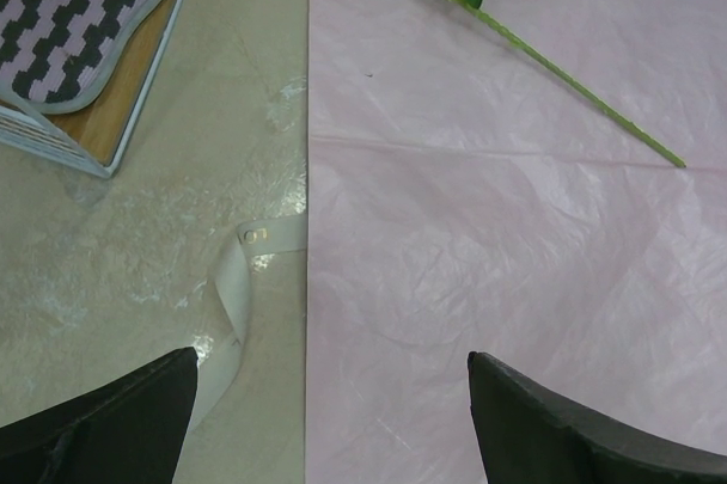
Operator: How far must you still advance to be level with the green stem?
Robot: 31.2 cm
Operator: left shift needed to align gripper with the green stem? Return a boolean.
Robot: false
